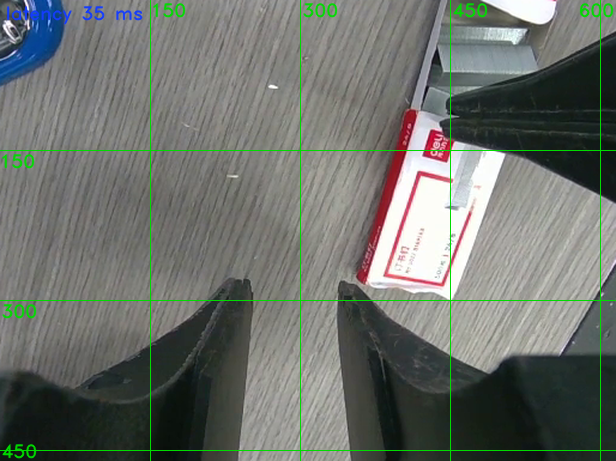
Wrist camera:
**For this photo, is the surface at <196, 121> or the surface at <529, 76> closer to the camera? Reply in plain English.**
The nearer one is the surface at <529, 76>.

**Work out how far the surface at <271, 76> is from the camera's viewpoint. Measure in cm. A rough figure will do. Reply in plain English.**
That's 16 cm.

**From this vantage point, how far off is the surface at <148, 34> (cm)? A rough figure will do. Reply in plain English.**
About 15 cm from the camera.

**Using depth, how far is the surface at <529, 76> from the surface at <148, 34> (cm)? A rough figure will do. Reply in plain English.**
Around 12 cm.

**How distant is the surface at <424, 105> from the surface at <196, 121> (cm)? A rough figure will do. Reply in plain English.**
approx 8 cm

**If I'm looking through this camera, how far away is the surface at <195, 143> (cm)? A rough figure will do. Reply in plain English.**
17 cm, roughly.

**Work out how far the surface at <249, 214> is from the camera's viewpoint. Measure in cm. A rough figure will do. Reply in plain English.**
Somewhere near 18 cm.

